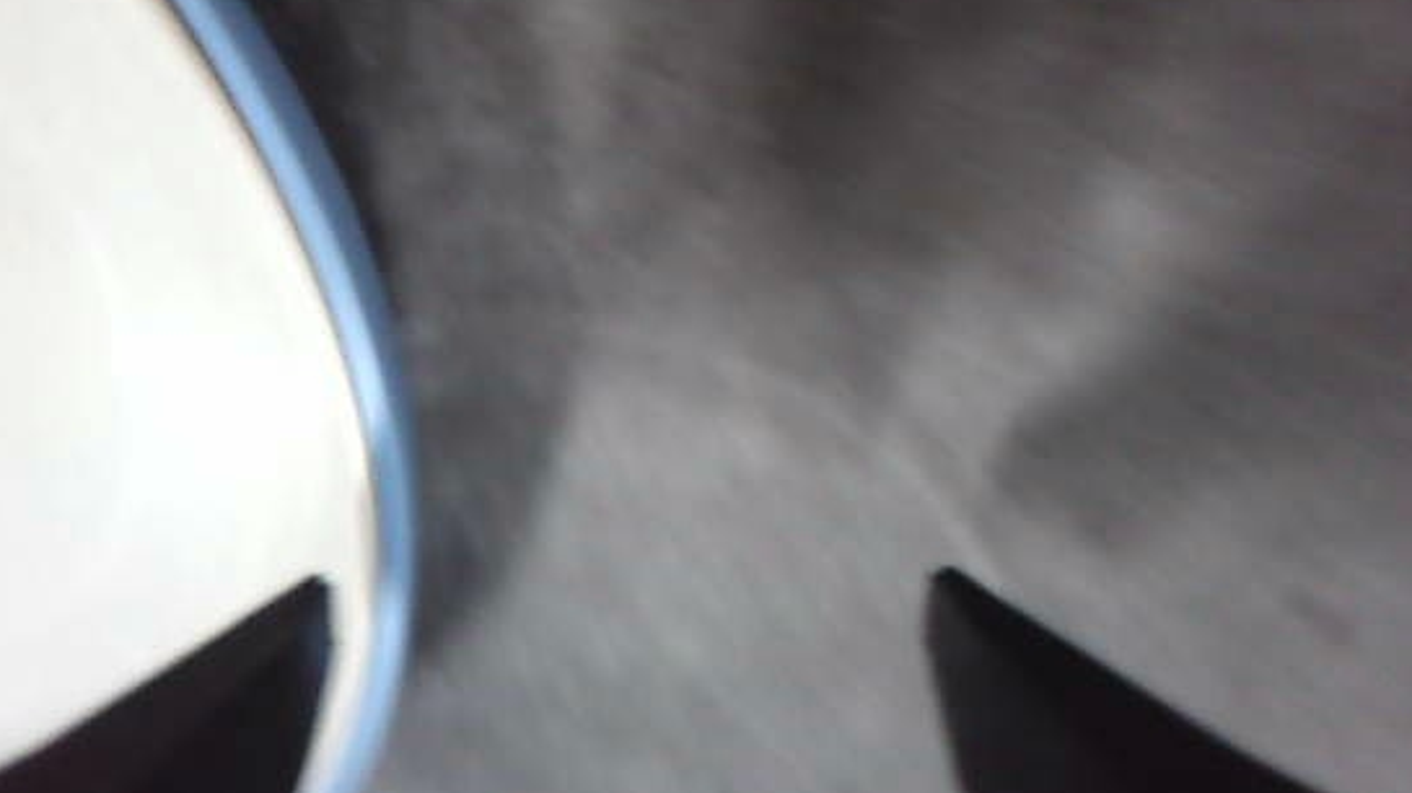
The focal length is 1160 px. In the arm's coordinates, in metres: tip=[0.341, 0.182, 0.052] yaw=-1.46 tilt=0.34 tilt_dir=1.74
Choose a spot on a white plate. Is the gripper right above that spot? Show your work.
White plate: pixel (14, 358)
Spot straight below the gripper: (705, 495)
Offset right in the image: about -0.087 m
Offset up in the image: about 0.012 m
Image right, in the arm's axes = (cos(yaw), sin(yaw)) = (cos(-1.46), sin(-1.46)) = (0.111, -0.994)
Image up, in the arm's axes = (-sin(yaw), cos(yaw)) = (0.994, 0.111)
Move = offset right * image right + offset up * image up = -0.087 * (0.111, -0.994) + 0.012 * (0.994, 0.111) = (0.002, 0.088) m
Goal = tip + move = (0.341, 0.182) + (0.002, 0.088) = (0.343, 0.270) m
Length of the move = sqrt(0.002^2 + 0.088^2) = 0.088 m
Lined up (within 0.02 m)? 0.088 >= 0.02, so no
